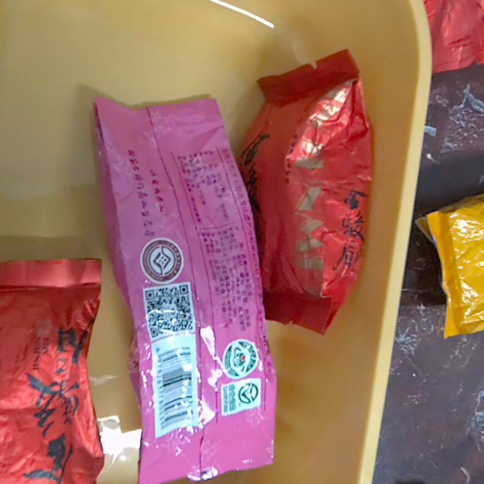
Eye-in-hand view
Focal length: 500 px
Is the pink tea bag near (174,192)'s width under 0.03 m? Write 1 for yes and 0 for no. 0
Would you say the pink tea bag near (174,192) or the red tea bag near (19,438) is farther from the camera? the pink tea bag
